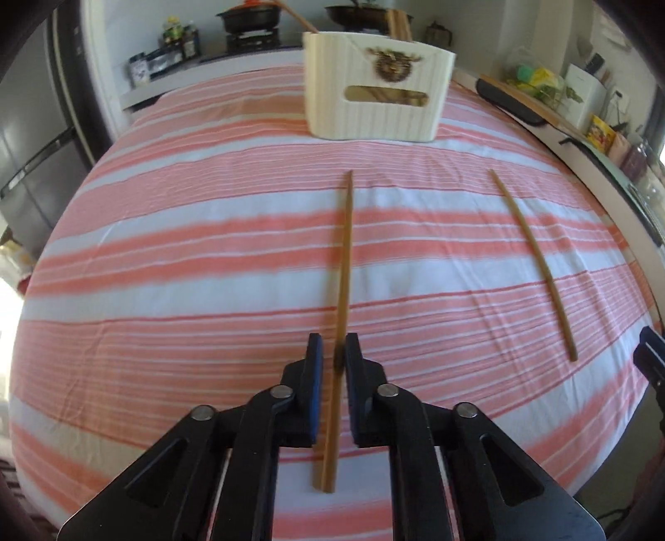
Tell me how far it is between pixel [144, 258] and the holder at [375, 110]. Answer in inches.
10.3 in
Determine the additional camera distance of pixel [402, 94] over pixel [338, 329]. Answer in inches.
3.2 in
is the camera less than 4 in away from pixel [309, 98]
nope
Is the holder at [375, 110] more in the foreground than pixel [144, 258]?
nope
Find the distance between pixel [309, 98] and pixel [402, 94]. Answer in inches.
4.1 in
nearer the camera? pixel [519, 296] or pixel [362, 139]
pixel [519, 296]
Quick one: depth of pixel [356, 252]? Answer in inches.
6.7 in
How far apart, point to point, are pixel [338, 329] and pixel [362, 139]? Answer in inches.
8.8 in
